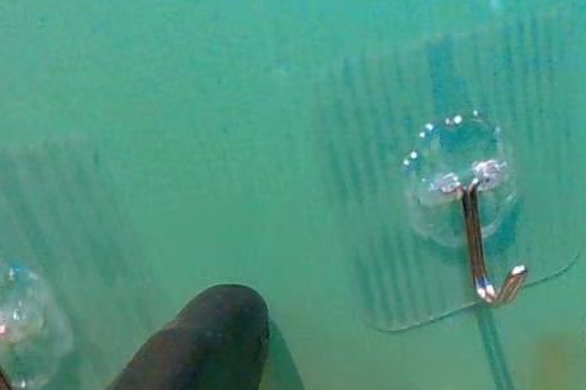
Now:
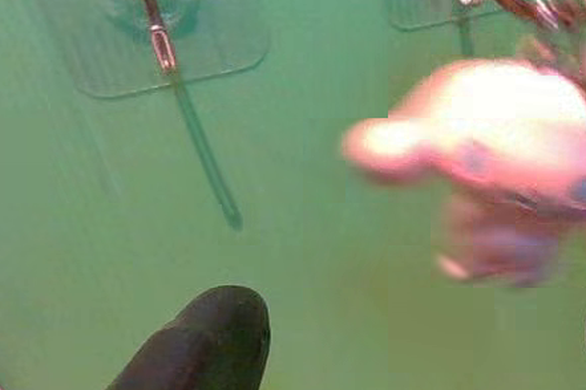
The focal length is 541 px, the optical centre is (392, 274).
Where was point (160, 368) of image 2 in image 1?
on the gripper
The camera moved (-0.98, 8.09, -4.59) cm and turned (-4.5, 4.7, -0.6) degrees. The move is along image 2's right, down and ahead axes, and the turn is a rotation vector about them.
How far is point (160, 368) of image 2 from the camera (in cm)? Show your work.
In image 1: it moves with the camera, so can't triangulate
Depth ≈ 6.9 cm
